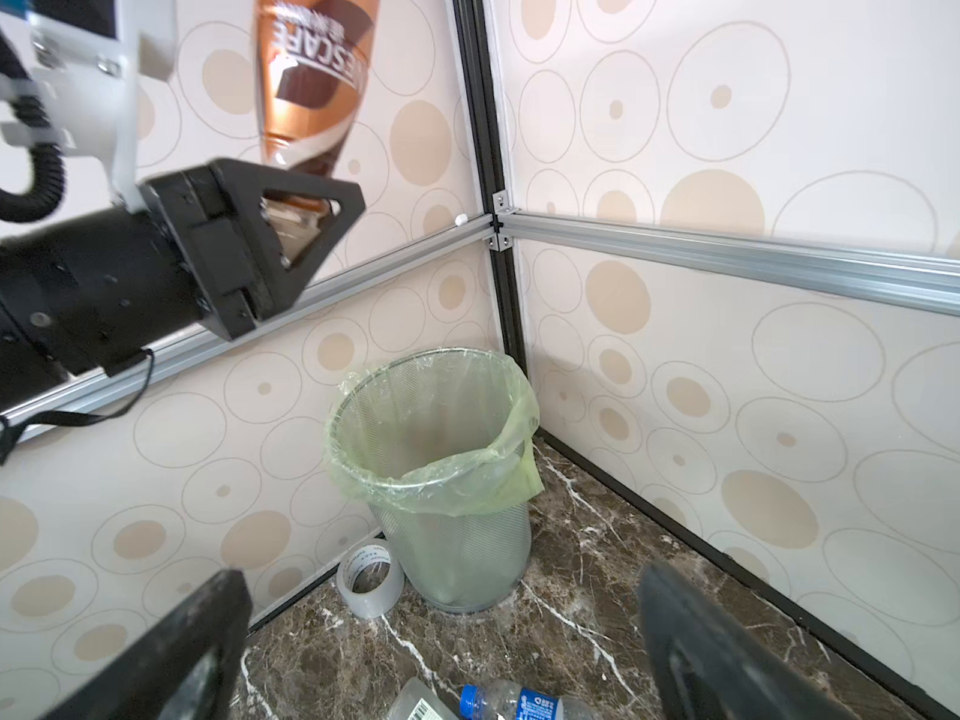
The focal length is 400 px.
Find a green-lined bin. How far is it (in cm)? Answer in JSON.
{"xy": [453, 548], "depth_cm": 50.4}
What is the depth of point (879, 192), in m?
0.314
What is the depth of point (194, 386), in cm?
52.9
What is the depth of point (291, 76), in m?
0.191
